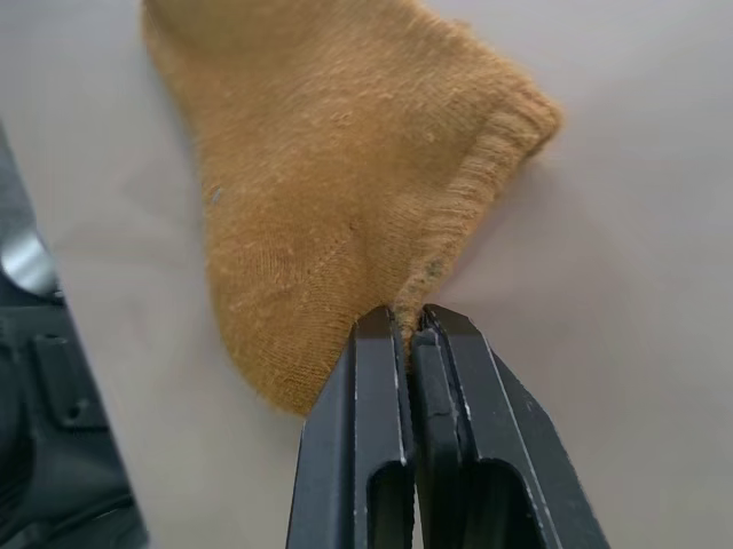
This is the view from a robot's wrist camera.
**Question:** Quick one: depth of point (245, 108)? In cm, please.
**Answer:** Roughly 12.5 centimeters from the viewpoint.

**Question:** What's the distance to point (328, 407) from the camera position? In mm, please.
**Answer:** 64 millimeters, roughly.

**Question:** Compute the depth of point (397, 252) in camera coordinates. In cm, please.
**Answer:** 9.6 centimeters.

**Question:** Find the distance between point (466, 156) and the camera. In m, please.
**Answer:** The camera is 0.092 meters from point (466, 156).

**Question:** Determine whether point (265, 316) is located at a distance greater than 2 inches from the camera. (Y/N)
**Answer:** Y

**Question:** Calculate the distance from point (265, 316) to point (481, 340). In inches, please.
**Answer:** They're about 2.0 inches apart.

